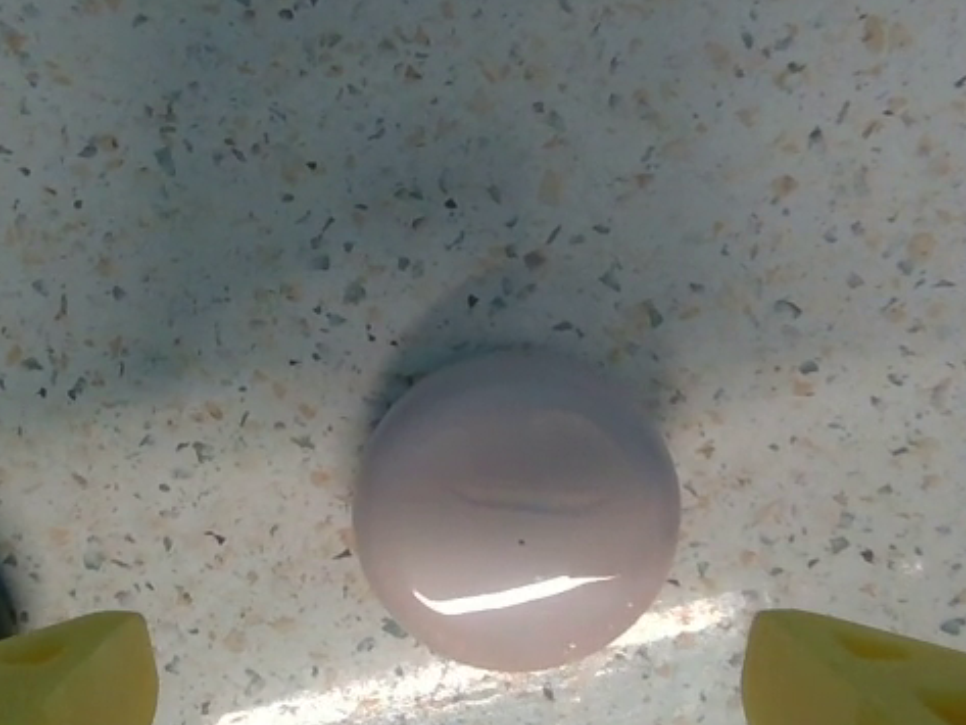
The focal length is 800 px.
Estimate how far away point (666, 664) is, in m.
0.139
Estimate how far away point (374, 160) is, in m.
0.125
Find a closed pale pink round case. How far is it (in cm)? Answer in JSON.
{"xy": [515, 507], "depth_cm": 11.4}
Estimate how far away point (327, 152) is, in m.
0.124
